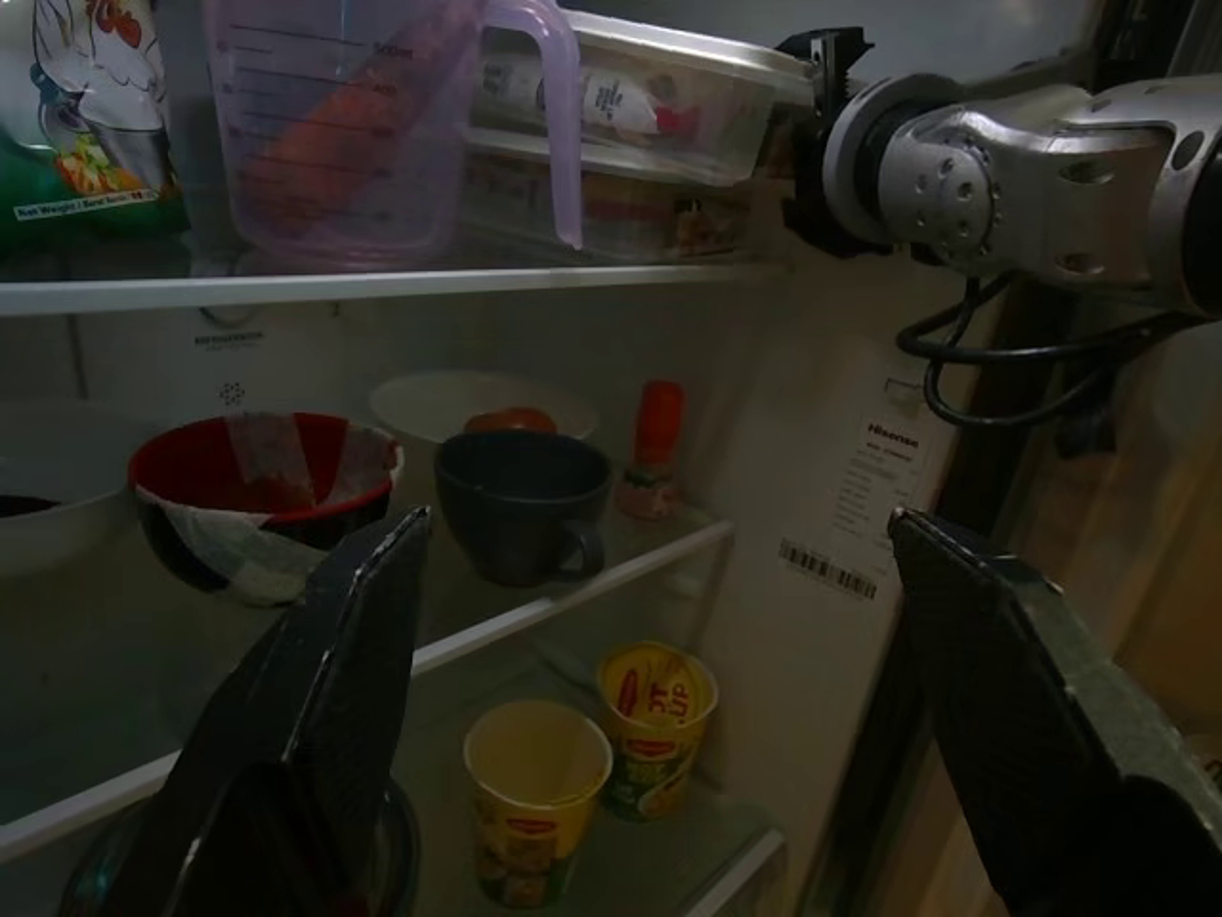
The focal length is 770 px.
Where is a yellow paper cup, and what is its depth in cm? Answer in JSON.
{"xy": [537, 759], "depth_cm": 48.4}
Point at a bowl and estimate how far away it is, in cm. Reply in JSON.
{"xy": [249, 497], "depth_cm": 40.8}
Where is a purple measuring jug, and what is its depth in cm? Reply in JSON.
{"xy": [340, 94], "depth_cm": 27.9}
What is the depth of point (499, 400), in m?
0.565
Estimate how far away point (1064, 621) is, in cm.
7.5
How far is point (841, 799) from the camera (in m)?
0.511
